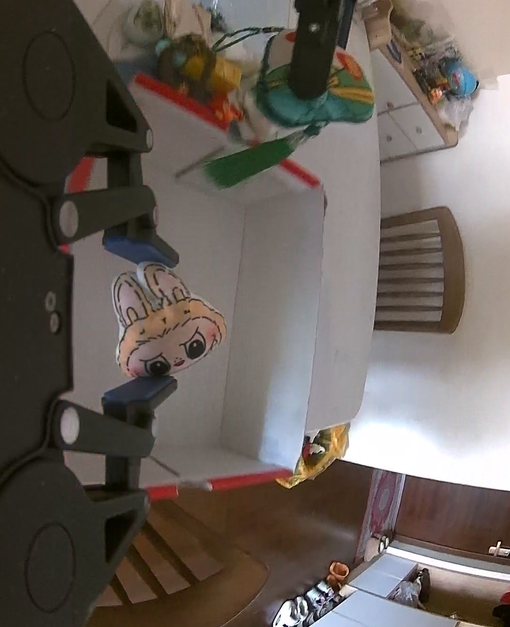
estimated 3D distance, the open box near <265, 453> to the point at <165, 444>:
9.8 centimetres
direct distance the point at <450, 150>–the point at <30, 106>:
154.4 centimetres
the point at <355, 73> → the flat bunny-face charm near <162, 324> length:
16.3 centimetres
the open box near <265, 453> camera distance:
31.2 centimetres
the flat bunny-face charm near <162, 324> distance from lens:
12.6 centimetres
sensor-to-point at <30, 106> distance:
4.0 centimetres
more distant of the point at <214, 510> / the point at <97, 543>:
the point at <214, 510>
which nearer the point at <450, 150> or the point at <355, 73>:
the point at <355, 73>
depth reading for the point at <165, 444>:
31.8 centimetres
